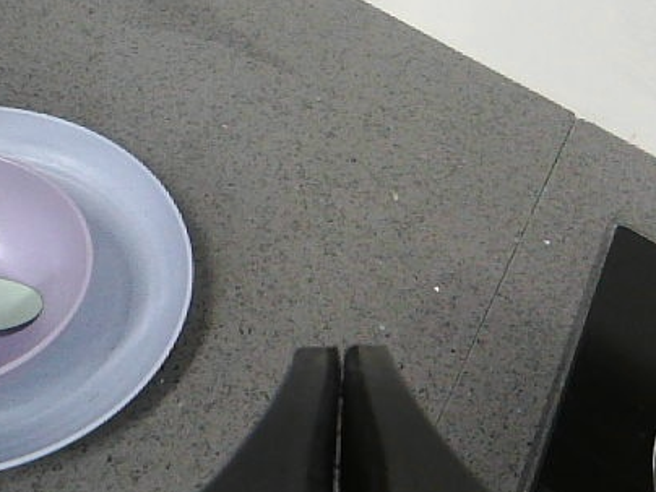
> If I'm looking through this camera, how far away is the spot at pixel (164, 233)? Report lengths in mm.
450 millimeters
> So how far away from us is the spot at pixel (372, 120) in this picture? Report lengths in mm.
585 millimeters
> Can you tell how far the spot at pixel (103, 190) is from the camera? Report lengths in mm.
467 millimeters
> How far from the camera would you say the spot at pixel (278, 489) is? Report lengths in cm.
8.0 centimeters
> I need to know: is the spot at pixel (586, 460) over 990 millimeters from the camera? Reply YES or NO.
NO
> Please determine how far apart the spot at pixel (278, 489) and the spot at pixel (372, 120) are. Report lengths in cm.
52.0 centimeters
